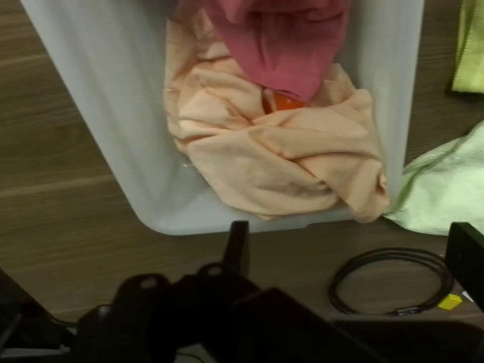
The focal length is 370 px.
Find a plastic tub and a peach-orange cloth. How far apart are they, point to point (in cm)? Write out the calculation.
Plastic tub: at (102, 34), depth ≈ 31.9 cm
Peach-orange cloth: at (288, 162), depth ≈ 33.7 cm
Gap in the image plane ≈ 19.4 cm
Depth gap = 33.7 − 31.9 = 1.8 cm
Straight-line distance = √(gap in the image plane² + depth gap²) = √(19.4² + 1.8²) = 19.5 cm
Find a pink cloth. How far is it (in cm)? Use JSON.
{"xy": [281, 34], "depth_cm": 34.0}
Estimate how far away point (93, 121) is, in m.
0.309
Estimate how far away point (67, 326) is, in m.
0.710
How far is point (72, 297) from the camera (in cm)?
65.1
